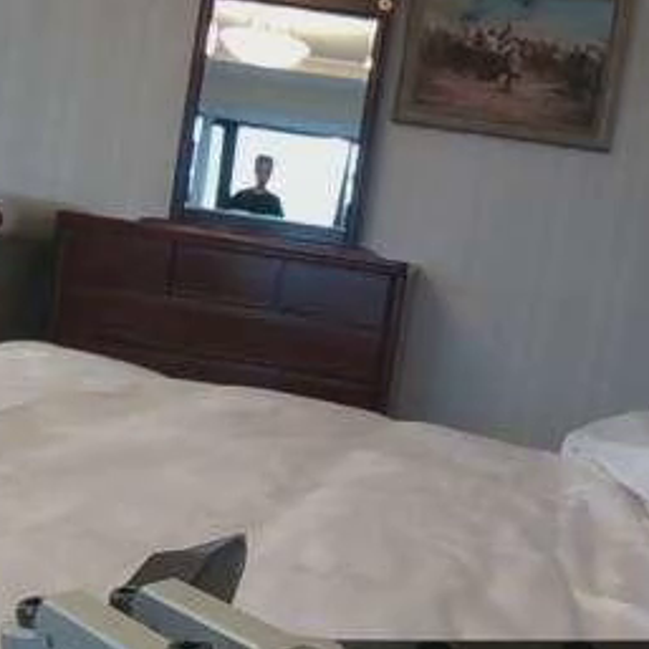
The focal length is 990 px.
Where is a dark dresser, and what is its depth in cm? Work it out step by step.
Location: (220, 306)
Edge pixels: (57, 275), (400, 335)
Span in the image = √((400 − 57)² + (335 − 275)²) = 348 px
Actual span ≈ 113.0 cm
Depth = focal length × actual span / span in the image = 990 × 113.0 / 348 = 321.5 cm
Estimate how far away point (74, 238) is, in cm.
318.3
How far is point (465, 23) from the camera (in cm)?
355.9
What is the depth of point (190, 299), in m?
3.174
